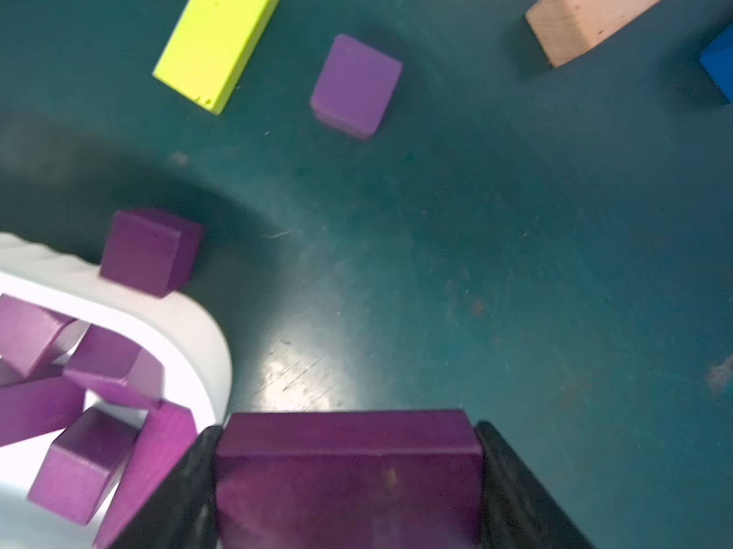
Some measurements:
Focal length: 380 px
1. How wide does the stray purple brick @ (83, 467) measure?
1.2 in
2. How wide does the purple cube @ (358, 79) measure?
1.2 in
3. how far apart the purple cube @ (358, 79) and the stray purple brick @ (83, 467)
7.7 in
